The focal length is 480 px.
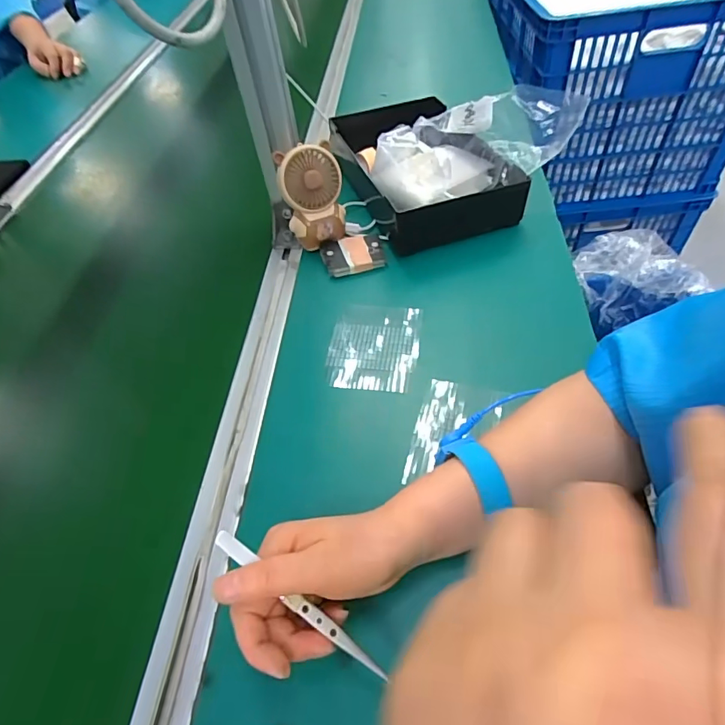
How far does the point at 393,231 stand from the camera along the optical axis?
1.820ft

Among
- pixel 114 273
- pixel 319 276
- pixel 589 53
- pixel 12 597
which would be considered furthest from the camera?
pixel 589 53

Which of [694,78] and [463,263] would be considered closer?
[463,263]

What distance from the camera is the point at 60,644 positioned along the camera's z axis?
0.60 meters

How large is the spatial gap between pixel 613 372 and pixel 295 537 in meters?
0.24

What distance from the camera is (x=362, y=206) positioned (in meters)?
0.60

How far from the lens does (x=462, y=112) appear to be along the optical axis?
21.50 inches

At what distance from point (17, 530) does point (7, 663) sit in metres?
0.15

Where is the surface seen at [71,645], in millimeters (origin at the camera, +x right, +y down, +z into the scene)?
(-367, 356, 602)

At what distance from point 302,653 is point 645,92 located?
3.676 ft

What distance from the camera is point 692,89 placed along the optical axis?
92.5 cm

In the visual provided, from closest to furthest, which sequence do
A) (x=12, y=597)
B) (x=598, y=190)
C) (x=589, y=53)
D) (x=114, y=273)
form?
(x=12, y=597) → (x=114, y=273) → (x=589, y=53) → (x=598, y=190)

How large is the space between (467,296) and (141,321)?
1.647 feet

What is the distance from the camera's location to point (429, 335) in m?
0.47

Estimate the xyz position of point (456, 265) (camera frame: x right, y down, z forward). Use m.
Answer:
(0.106, -0.108, 0.534)

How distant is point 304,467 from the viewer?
0.39 m

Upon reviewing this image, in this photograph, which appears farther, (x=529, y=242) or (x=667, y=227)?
(x=667, y=227)

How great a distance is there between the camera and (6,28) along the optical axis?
1.03 m

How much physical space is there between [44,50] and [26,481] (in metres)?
0.85

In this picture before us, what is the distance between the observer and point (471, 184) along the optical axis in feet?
1.84

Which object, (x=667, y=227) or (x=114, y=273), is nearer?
(x=114, y=273)

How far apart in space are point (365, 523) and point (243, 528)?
11.6cm

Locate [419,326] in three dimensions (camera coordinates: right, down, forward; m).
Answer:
(0.057, -0.035, 0.474)
